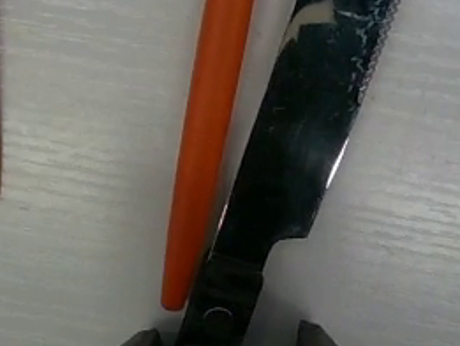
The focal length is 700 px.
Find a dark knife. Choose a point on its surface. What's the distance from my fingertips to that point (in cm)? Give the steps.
Where the fingertips would meet: at (229, 342), depth ≈ 14.9 cm
Dark knife: at (321, 69), depth ≈ 12.2 cm
Forward = object depth - fingertip depth = 12.2 - 14.9 = -2.7 cm
Right of the fingertips ≈ 1.7 cm
Down from the fingertips ≈ -5.1 cm
Straight-line distance = √(forward² + right² + down²) = √((-2.7)² + 1.7² + (-5.1)²) = 6.0 cm
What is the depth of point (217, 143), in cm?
12.7
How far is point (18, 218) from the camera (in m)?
0.139
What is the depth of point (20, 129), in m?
0.132
